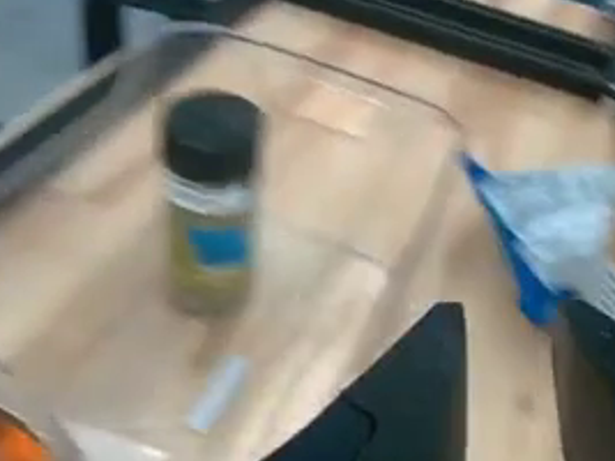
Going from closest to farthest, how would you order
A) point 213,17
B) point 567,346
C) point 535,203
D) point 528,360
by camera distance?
point 567,346 < point 528,360 < point 535,203 < point 213,17

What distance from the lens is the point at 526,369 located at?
15.09 inches

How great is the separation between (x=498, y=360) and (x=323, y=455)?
0.342 m

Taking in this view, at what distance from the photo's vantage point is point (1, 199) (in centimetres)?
44.4

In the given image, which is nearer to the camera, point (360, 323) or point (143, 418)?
point (143, 418)

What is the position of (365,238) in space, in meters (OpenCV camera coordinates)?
(0.036, 0.005, 0.449)

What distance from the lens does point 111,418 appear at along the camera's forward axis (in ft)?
1.160

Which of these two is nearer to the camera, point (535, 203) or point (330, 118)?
point (535, 203)

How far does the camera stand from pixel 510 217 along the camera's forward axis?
0.421m

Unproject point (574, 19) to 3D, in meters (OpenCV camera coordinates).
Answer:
(0.259, -0.206, 0.687)

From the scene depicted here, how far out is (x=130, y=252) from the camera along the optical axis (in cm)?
42.9

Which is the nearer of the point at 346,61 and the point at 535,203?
the point at 535,203

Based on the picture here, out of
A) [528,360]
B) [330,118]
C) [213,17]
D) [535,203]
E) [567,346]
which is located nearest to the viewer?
[567,346]

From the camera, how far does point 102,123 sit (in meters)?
0.507

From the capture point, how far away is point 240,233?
0.364 m

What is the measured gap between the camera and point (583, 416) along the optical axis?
0.085 m

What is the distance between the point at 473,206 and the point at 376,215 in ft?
0.217

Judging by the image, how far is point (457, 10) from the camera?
2.144ft

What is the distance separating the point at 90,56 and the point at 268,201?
23.7 cm

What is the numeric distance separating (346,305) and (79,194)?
0.169m

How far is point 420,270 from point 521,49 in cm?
27.9

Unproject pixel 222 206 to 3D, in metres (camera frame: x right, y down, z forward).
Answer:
(-0.036, -0.011, 0.347)

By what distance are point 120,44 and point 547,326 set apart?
1.282ft
